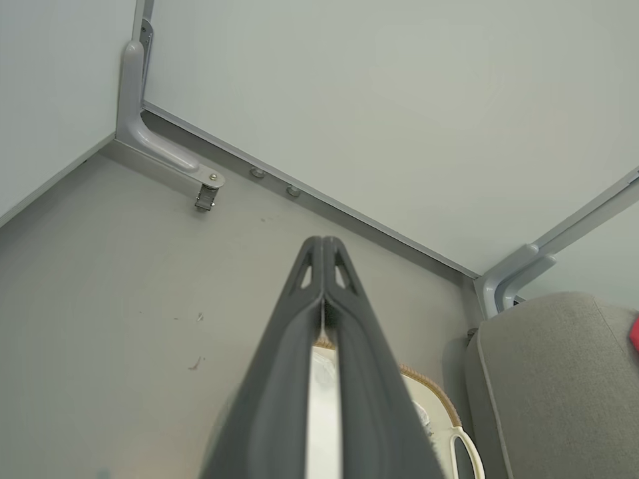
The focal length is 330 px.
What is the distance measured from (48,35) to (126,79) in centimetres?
17.6

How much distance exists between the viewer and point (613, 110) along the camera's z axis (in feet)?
1.866

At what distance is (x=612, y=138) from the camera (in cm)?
60.4

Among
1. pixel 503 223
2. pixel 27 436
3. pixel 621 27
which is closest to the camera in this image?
pixel 27 436

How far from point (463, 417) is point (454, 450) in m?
0.247

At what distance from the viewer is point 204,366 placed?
490 mm

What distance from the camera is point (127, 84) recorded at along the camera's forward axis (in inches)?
19.62

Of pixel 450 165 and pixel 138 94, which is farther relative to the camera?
pixel 450 165

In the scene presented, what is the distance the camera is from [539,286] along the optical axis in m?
0.892

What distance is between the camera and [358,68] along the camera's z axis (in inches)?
22.48

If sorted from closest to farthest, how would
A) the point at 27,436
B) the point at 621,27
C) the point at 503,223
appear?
the point at 27,436
the point at 621,27
the point at 503,223

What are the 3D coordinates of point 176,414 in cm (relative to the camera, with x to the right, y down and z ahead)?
(-19.5, 23.8, 43.7)

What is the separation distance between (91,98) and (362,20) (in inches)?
17.25

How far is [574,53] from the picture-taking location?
1.691 ft

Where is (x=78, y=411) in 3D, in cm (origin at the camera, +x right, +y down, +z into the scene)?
(-29.7, 21.3, 38.7)

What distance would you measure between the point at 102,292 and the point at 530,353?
0.695 meters

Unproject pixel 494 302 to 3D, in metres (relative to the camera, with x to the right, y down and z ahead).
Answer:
(0.457, 0.164, 0.851)

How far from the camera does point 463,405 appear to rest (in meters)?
0.682

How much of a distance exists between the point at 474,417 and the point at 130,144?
0.811 metres

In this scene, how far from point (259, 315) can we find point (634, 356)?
572mm

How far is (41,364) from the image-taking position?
39.5 cm

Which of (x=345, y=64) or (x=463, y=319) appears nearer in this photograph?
(x=345, y=64)

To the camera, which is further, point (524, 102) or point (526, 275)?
point (526, 275)
